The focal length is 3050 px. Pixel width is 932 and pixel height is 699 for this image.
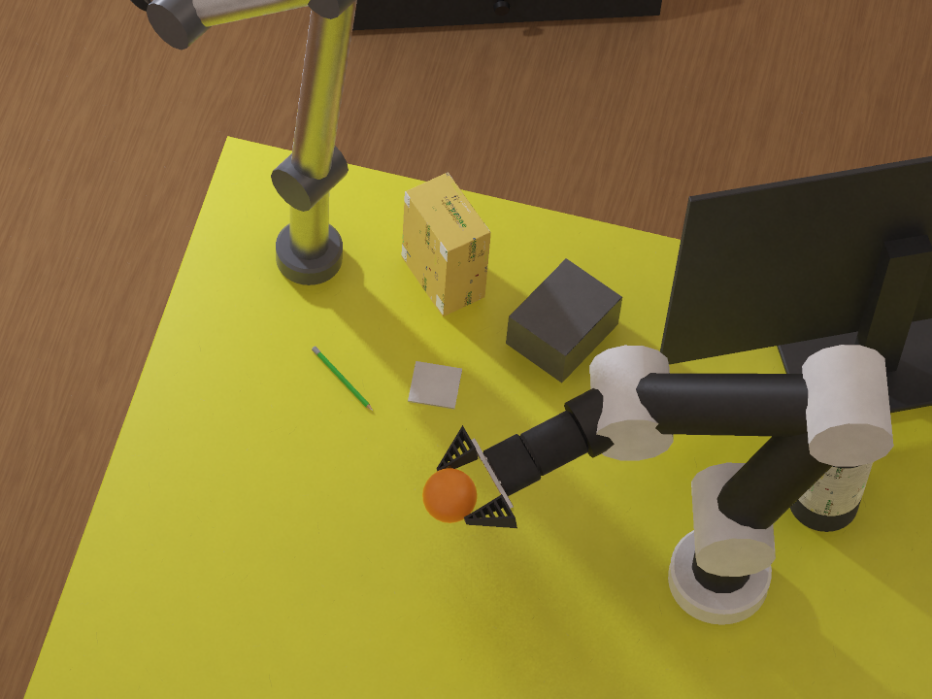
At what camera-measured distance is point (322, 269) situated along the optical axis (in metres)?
3.908

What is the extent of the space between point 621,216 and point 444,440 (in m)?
1.115

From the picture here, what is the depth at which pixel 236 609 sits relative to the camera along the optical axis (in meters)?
3.676

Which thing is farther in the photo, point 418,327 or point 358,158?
point 358,158

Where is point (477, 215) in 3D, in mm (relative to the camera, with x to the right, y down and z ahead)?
(14, -169, 3825)

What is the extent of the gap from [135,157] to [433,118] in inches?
19.06

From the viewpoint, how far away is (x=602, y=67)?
5007 mm

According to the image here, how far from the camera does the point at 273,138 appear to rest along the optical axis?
4.898m

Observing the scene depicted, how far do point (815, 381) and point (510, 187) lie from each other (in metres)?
1.557

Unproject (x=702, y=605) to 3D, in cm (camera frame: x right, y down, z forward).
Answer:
(28.4, 30.8, 366.9)

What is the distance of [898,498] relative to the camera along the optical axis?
3803 mm

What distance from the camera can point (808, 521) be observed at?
3.764m

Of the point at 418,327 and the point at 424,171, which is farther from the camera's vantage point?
the point at 424,171

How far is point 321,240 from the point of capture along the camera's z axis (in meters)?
3.886

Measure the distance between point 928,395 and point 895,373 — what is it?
0.168 feet

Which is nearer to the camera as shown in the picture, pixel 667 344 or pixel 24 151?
pixel 667 344

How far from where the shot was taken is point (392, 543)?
3.735 m
